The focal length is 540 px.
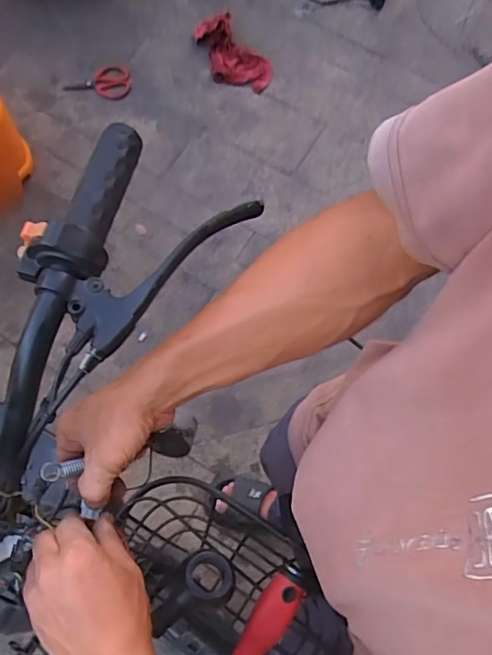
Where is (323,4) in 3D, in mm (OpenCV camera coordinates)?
(195, -880, 1626)

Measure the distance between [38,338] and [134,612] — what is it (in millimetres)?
192

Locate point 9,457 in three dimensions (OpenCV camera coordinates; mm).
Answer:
(-175, 96, 369)

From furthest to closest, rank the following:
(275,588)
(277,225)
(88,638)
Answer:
(277,225) → (275,588) → (88,638)

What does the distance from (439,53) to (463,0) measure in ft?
0.548

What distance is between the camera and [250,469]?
1.235 metres

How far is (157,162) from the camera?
4.811ft

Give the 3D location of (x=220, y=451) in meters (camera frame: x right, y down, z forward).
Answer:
(-0.066, 0.292, 1.228)

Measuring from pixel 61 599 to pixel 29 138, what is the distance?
129.0 cm

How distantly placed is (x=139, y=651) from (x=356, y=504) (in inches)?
6.96

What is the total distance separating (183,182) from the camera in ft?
4.800

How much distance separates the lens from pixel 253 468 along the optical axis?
4.070 feet

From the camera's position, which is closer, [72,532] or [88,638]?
[88,638]

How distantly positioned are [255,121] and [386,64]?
44.4 cm

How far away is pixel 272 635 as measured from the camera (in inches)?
17.60

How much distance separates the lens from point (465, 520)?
278 millimetres

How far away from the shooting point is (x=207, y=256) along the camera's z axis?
137.4cm

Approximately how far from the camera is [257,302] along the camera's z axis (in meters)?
0.390

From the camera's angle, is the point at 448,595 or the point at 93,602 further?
the point at 93,602

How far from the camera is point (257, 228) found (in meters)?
1.403

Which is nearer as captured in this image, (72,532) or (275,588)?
(72,532)

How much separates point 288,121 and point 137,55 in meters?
0.429

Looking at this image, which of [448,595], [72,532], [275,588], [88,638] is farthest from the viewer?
[275,588]
